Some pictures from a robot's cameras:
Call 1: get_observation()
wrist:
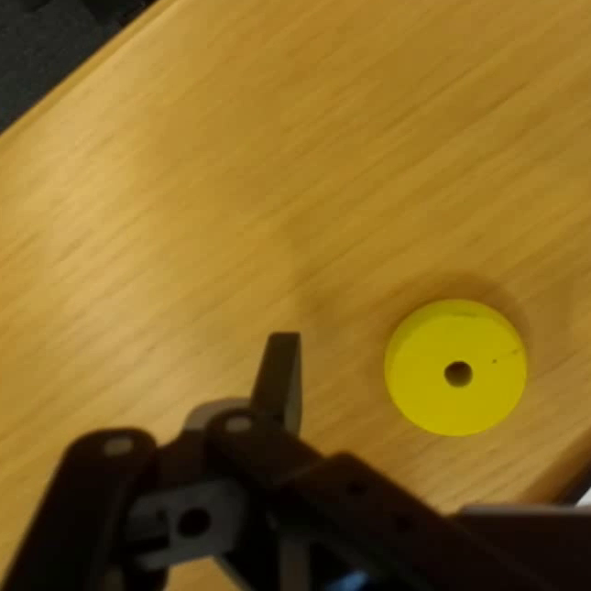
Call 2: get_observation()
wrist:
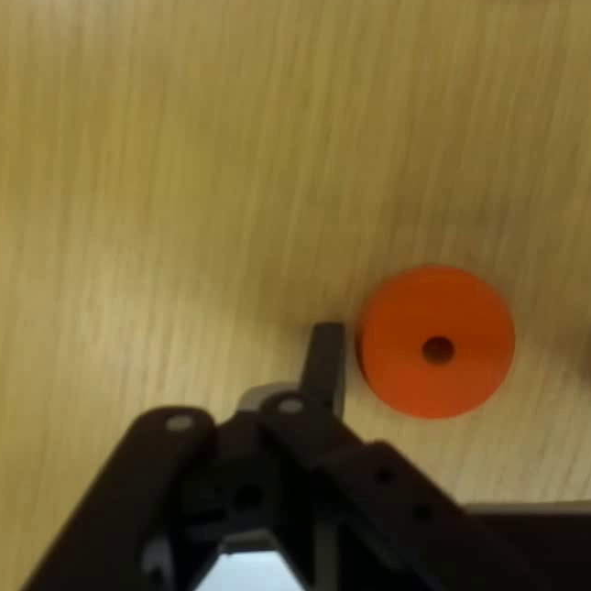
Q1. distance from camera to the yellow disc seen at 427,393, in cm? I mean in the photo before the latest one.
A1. About 17.4 cm.

